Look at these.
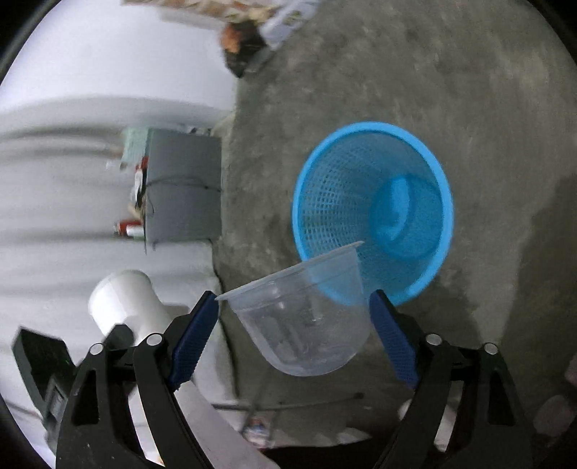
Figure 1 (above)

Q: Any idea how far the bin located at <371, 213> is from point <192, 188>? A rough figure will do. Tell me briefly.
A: ~0.90 m
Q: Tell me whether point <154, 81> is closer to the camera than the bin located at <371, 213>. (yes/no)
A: No.
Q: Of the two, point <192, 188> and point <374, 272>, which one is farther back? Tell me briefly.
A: It would be point <192, 188>.
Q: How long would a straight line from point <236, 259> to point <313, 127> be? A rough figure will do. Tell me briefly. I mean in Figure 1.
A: I'd say 0.69 m.
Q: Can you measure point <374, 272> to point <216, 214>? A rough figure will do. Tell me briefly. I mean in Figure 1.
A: ~0.94 m
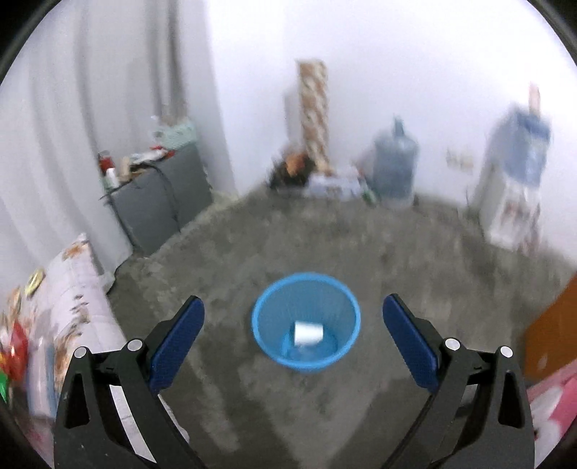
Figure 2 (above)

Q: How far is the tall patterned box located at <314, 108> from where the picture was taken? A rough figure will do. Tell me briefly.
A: Roughly 1.10 m from the viewpoint.
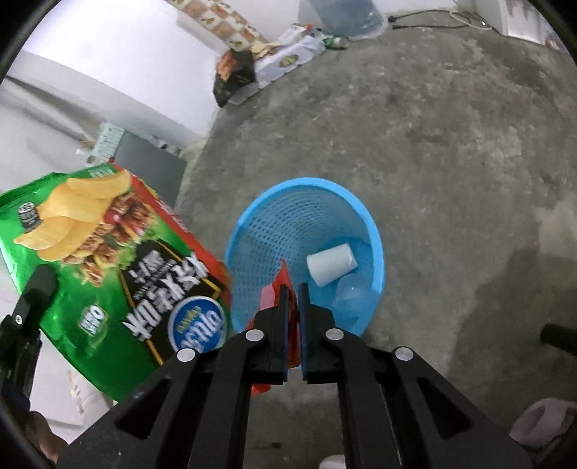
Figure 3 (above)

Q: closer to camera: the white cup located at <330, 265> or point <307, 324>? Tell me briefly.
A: Point <307, 324> is closer.
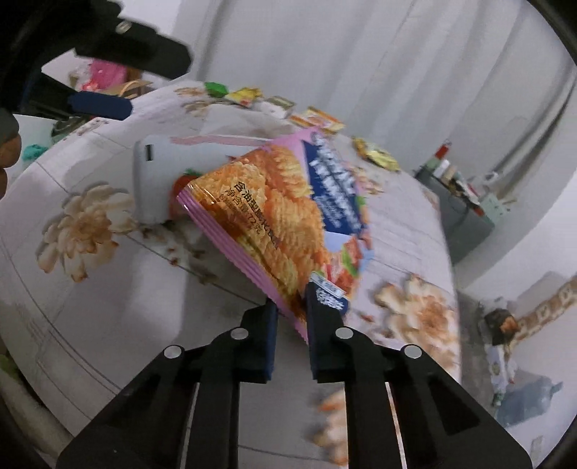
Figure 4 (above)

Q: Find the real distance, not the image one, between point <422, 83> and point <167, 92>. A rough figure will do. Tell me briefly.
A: Around 0.99 m, point to point.
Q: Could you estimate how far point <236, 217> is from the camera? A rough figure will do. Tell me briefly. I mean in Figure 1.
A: Point <236, 217> sits about 1.01 m away.
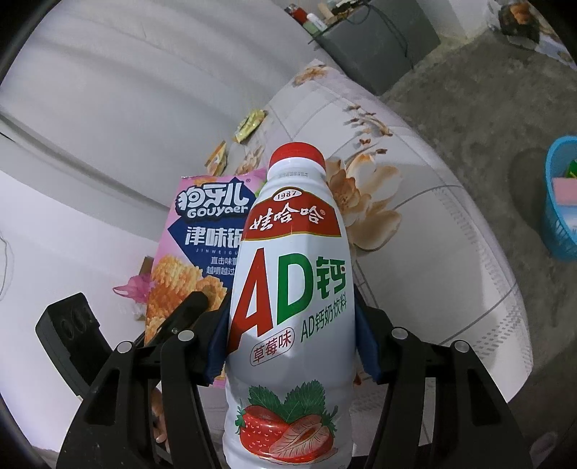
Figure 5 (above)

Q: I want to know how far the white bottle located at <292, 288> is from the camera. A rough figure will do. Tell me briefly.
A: I'd estimate 0.09 m.
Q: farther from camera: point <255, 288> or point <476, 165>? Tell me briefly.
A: Point <476, 165> is further away.
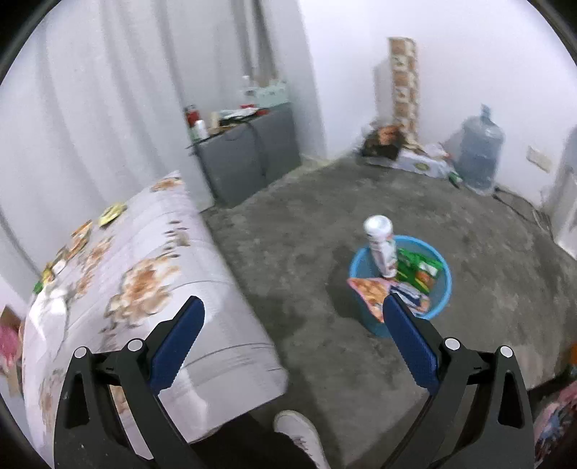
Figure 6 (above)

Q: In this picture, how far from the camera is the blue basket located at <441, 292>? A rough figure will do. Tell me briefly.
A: Approximately 0.43 m.
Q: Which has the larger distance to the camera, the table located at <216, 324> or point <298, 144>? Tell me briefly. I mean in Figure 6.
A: That's point <298, 144>.
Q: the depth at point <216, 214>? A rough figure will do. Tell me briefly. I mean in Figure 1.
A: The depth is 1.08 m.
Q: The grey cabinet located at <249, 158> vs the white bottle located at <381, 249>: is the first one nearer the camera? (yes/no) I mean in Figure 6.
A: No.
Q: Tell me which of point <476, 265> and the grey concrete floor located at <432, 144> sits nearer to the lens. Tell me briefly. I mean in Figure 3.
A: point <476, 265>
